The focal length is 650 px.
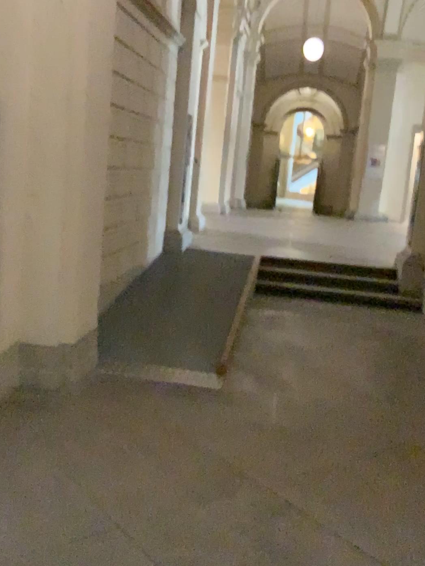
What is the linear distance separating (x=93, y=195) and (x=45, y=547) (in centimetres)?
244

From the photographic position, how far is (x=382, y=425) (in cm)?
429

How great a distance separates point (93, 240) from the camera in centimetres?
450

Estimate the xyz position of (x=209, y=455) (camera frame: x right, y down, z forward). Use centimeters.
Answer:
(-2, 95, 362)

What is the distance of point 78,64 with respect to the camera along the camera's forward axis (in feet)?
13.3

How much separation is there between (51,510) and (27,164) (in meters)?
2.02

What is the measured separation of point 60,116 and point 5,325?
136cm

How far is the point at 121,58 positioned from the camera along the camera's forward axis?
466 cm

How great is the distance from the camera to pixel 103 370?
4774 millimetres

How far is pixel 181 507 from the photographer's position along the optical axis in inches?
121

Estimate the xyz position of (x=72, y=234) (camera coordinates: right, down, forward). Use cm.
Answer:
(-92, -32, 421)

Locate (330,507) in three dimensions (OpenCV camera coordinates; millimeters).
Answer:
(568, 1085, 3222)

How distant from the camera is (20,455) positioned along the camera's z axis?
11.1 feet

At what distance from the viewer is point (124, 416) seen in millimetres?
4046

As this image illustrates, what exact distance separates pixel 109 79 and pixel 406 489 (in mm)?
3141

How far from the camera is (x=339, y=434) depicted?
407cm
